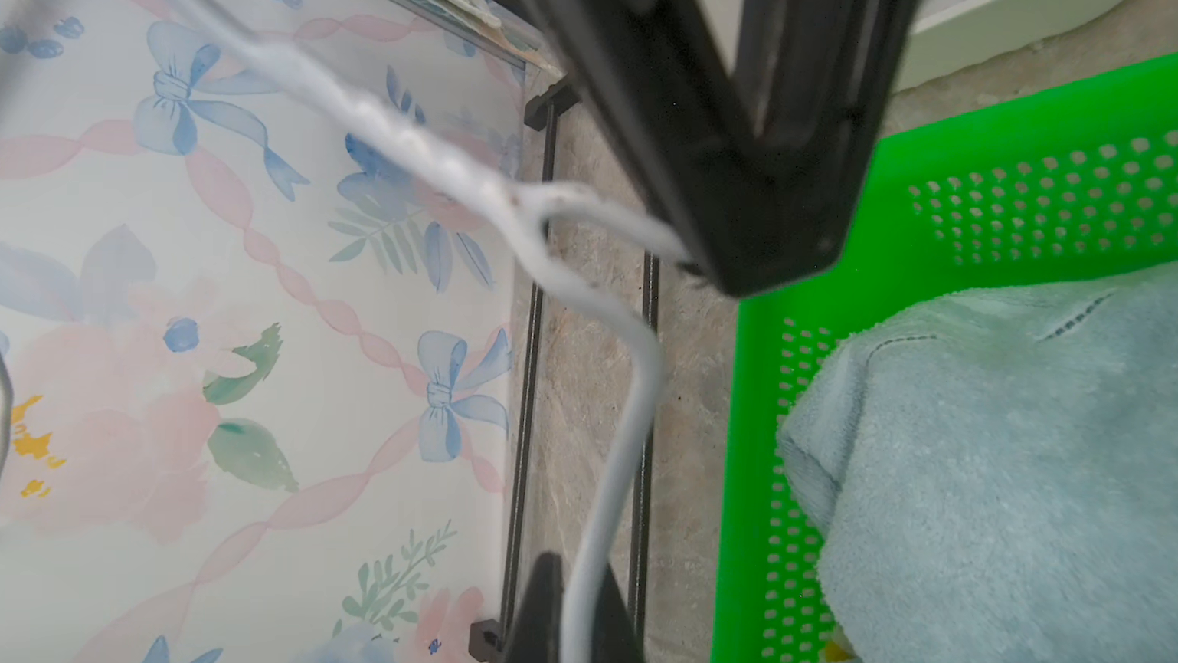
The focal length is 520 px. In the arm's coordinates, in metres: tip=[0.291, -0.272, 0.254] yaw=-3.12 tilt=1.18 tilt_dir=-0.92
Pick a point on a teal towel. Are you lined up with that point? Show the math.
Teal towel: at (1055, 454)
Spot straight below the gripper: (911, 542)
Gap right in the image ≈ 0.040 m
Gap up in the image ≈ 0.022 m
Image right, in the arm's axes = (cos(yaw), sin(yaw)) = (cos(-3.12), sin(-3.12)) = (-1.000, -0.022)
Image up, in the arm's axes = (-sin(yaw), cos(yaw)) = (0.022, -1.000)
Move = gap right × image right + gap up × image up = 0.040 × (-1.000, -0.022) + 0.022 × (0.022, -1.000) = (-0.040, -0.023) m
Goal = tip + move = (0.291, -0.272) + (-0.040, -0.023) = (0.251, -0.295) m
Distance to move = √((-0.040)² + (-0.023)²) = 0.046 m
Lined up (within 0.02 m)? 0.046 ≥ 0.02, so no
